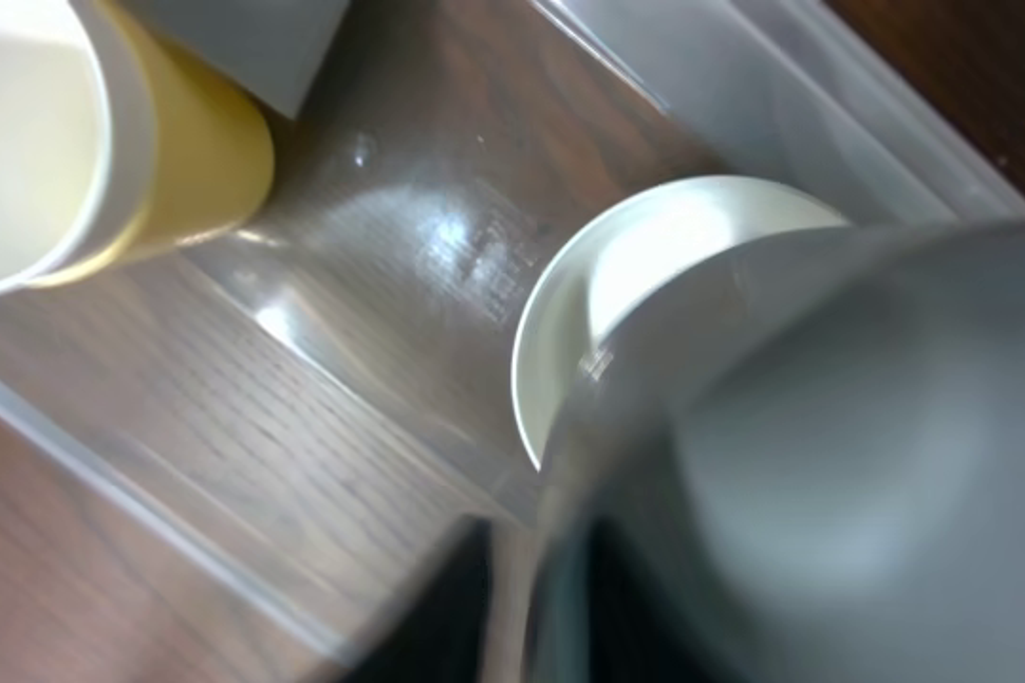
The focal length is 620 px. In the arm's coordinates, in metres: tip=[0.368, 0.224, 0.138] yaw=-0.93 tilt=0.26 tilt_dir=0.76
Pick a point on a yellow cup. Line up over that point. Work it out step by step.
Yellow cup: pixel (122, 169)
Spot straight below the gripper: (545, 365)
Offset right in the picture ≈ -0.091 m
Offset up in the picture ≈ 0.064 m
Picture right, in the arm's axes = (cos(yaw), sin(yaw)) = (cos(-0.93), sin(-0.93)) = (0.598, -0.802)
Picture up, in the arm's axes = (-sin(yaw), cos(yaw)) = (0.802, 0.598)
Move = offset right × picture right + offset up × picture up = -0.091 × (0.598, -0.802) + 0.064 × (0.802, 0.598) = (-0.003, 0.111) m
New position = tip + move = (0.368, 0.224) + (-0.003, 0.111) = (0.365, 0.335) m
Distance to move = √((-0.003)² + 0.111²) = 0.111 m
Lined up to begin with (within 0.02 m)? 0.111 ≥ 0.02, so no
